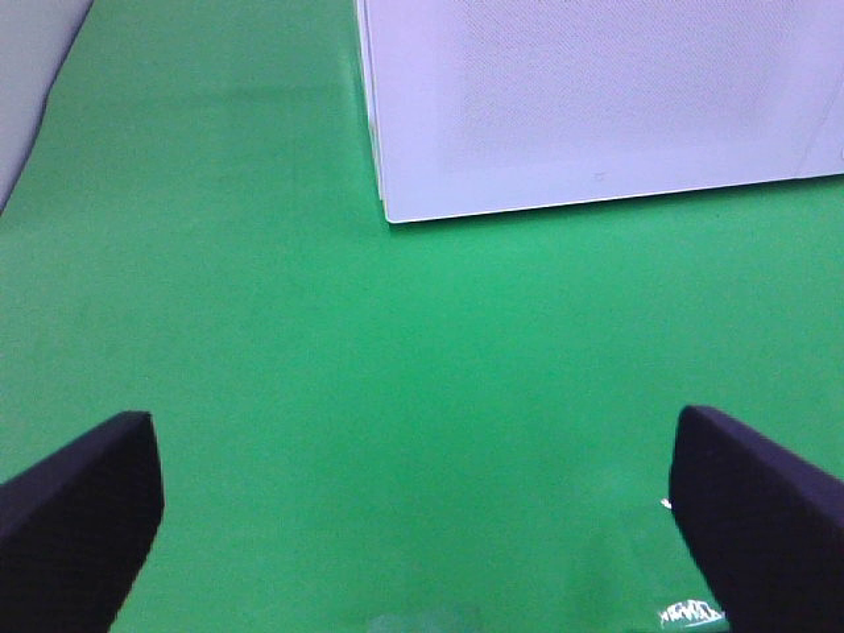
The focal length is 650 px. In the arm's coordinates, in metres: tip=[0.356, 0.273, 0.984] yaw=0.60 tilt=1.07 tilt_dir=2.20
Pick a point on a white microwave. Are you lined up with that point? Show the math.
White microwave: at (607, 106)
Going straight down, the gripper lands: below the picture
Error right in the picture ≈ 0.140 m
Error up in the picture ≈ 0.376 m
Picture right, in the arm's axes = (cos(yaw), sin(yaw)) = (cos(0.60), sin(0.60)) = (0.825, 0.565)
Picture up, in the arm's axes = (-sin(yaw), cos(yaw)) = (-0.565, 0.825)
Move = error right · picture right + error up · picture up = 0.140 · (0.825, 0.565) + 0.376 · (-0.565, 0.825) = (-0.097, 0.389) m
New position = tip + move = (0.356, 0.273) + (-0.097, 0.389) = (0.259, 0.662) m
Length of the move = √((-0.097)² + 0.389²) = 0.401 m
Lined up (within 0.02 m)? 0.401 ≥ 0.02, so no
